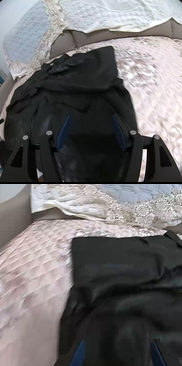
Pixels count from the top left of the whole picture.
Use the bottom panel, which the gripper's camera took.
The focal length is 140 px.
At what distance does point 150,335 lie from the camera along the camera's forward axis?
13.8cm

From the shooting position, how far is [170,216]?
40.6 cm

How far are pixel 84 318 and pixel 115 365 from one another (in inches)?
2.51

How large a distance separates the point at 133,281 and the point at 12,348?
18.0cm

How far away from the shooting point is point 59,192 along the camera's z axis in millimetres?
449

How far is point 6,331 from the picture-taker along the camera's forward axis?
15.4 centimetres

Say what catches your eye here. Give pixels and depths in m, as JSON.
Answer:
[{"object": "pink quilted cover", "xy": [9, 296], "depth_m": 0.200}, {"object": "large black garment", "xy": [165, 284], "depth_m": 0.208}]

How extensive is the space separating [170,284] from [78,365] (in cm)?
19.2

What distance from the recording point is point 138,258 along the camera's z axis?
0.808ft

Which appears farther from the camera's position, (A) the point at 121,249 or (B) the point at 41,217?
(B) the point at 41,217

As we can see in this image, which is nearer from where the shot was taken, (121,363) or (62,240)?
(121,363)

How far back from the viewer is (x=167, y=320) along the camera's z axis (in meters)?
0.158

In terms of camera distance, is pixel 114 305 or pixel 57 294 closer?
pixel 114 305

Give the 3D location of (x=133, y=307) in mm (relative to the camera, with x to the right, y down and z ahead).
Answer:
(56, 42, 178)

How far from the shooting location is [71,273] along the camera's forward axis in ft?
0.788

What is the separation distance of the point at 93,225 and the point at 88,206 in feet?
0.263

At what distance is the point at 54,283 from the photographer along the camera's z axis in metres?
0.221

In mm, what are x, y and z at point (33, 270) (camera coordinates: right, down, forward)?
(-105, -12, 249)
